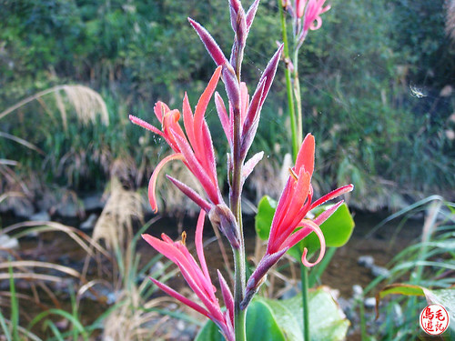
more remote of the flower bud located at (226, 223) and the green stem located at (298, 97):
the green stem
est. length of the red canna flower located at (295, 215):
8.4 centimeters
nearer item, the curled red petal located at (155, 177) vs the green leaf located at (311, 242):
the curled red petal
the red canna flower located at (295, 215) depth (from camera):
28.4 centimeters
